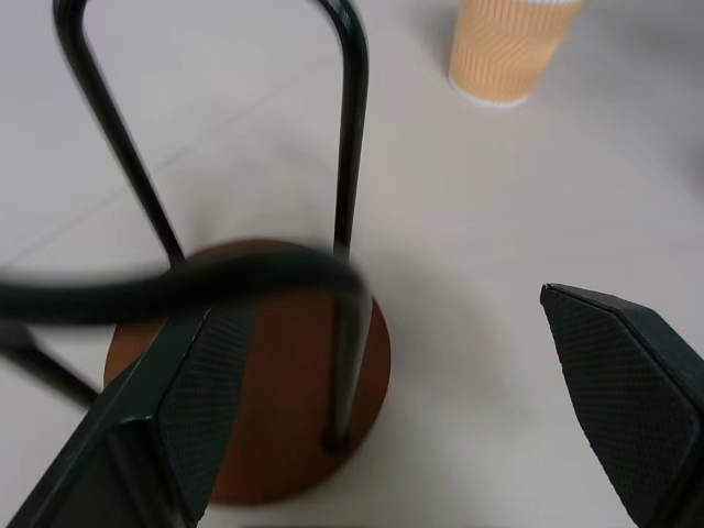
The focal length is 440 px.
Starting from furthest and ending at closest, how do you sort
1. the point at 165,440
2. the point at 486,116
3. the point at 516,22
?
the point at 486,116 → the point at 516,22 → the point at 165,440

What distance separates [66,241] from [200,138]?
95 mm

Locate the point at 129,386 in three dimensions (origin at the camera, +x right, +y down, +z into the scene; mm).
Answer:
(-32, 17, 61)

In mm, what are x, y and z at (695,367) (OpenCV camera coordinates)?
(52, 15, 64)

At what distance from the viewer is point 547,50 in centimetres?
25.1

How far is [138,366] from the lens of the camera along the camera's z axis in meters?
0.065

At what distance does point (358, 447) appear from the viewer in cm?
15.5

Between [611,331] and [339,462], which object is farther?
[339,462]

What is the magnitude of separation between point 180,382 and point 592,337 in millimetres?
74

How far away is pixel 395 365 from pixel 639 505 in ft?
0.385

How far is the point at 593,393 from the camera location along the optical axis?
0.270ft

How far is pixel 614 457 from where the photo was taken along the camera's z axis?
0.075 meters

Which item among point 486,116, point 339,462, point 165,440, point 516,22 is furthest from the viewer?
point 486,116

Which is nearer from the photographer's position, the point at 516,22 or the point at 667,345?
the point at 667,345

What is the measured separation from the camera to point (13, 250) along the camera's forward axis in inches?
8.33

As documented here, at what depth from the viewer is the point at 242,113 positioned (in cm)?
27.6

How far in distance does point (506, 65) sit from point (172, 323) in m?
0.257

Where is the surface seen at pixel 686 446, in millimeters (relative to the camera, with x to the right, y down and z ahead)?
(47, 25, 60)

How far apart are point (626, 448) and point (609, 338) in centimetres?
1.8

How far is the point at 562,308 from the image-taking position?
0.312 ft

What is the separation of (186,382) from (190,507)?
19mm

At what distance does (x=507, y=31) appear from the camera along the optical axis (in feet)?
0.781
